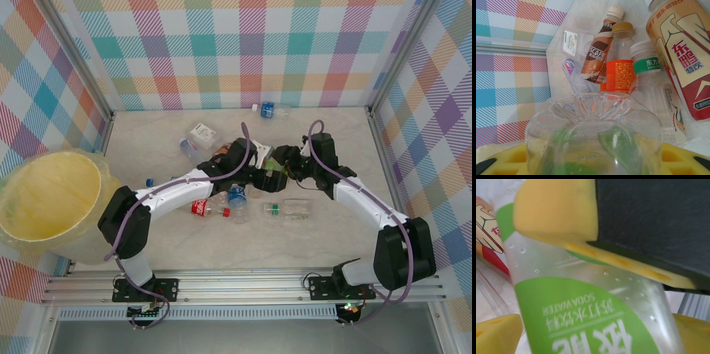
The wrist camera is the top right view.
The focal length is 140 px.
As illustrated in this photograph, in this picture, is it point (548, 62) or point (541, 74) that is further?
point (541, 74)

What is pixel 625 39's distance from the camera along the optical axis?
10.65 inches

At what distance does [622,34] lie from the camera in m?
0.265

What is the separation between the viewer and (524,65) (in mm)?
787

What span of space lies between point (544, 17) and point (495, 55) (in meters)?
0.354

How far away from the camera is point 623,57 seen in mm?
285

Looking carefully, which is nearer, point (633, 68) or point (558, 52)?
point (633, 68)

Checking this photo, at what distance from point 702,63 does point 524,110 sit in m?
0.760

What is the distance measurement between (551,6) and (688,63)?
52.8 cm

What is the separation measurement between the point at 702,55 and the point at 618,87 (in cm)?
13.0

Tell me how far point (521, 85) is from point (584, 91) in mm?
515

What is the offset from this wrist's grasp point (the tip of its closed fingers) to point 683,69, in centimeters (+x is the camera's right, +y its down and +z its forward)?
(9.6, -5.5, 5.8)

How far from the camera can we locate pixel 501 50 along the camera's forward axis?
0.720 metres

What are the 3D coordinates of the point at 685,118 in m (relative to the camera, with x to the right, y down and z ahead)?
(0.140, 0.046, 0.211)

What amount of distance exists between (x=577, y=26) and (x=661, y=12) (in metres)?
0.354

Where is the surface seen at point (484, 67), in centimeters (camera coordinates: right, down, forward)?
(-51.5, -9.8, 68.4)

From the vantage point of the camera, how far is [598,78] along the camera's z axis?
0.322 m

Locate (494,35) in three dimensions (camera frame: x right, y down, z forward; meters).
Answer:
(-0.433, -0.236, 0.634)

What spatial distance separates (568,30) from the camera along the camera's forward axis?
41.3cm

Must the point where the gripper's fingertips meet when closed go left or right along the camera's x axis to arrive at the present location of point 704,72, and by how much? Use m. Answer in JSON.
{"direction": "right", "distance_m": 0.106}

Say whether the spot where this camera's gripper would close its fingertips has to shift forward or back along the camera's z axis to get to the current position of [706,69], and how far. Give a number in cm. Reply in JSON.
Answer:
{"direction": "forward", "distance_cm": 4.1}

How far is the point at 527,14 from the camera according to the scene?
0.545 metres

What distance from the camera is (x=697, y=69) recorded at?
139 mm

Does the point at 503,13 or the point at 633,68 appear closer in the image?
the point at 633,68

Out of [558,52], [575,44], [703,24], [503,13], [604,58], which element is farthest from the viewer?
[558,52]

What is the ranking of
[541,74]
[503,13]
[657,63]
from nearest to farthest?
[657,63] < [503,13] < [541,74]

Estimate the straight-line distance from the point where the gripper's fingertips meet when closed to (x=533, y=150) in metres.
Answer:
0.038
